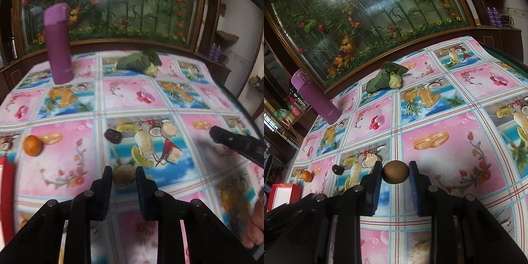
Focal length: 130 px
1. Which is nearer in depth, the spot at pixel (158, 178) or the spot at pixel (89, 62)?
the spot at pixel (158, 178)
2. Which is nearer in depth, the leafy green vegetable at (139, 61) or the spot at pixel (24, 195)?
the spot at pixel (24, 195)
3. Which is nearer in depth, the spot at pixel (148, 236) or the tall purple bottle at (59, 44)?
the spot at pixel (148, 236)
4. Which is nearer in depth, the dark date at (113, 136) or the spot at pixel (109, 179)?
the spot at pixel (109, 179)
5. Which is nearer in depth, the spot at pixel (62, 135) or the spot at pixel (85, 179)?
the spot at pixel (85, 179)
